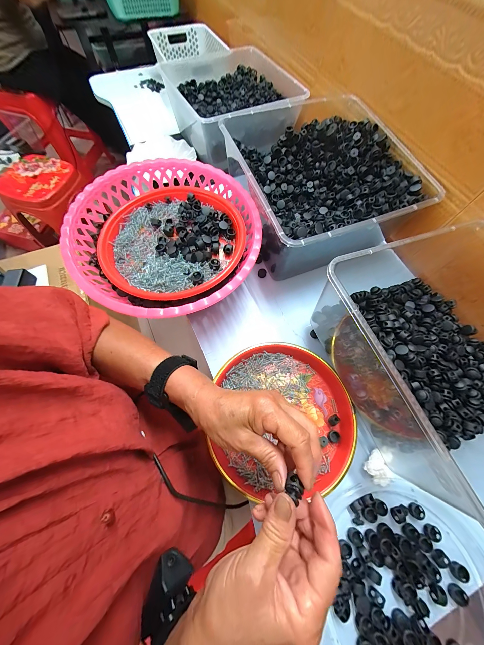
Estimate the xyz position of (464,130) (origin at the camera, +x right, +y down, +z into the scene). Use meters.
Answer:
(0.332, -0.287, 0.334)

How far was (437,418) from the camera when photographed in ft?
1.031

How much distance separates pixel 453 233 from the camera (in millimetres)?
376

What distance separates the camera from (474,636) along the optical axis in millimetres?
261

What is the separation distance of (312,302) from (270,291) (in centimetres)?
8.4

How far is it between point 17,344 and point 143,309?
14.4cm

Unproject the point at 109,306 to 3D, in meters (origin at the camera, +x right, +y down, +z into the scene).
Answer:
(-0.180, -0.022, 0.305)

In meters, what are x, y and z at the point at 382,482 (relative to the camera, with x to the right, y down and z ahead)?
(0.199, 0.227, 0.317)

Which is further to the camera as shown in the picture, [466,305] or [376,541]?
[466,305]

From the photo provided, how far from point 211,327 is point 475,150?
0.489m

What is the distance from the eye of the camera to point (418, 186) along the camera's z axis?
37.0 centimetres

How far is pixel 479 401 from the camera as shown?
34.2 cm

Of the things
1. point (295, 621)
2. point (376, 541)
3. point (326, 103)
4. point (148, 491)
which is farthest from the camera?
point (326, 103)

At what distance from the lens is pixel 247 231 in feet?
1.305

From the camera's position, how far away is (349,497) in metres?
0.306

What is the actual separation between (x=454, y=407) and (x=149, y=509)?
0.434m

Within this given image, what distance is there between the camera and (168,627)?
7.57 inches

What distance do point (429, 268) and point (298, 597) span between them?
51.9cm

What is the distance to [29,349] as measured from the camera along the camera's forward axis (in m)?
0.182

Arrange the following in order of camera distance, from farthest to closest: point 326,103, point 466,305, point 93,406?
1. point 326,103
2. point 466,305
3. point 93,406

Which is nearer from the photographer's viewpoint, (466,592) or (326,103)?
(466,592)

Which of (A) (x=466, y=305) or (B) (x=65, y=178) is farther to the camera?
(B) (x=65, y=178)

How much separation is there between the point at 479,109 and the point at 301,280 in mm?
332
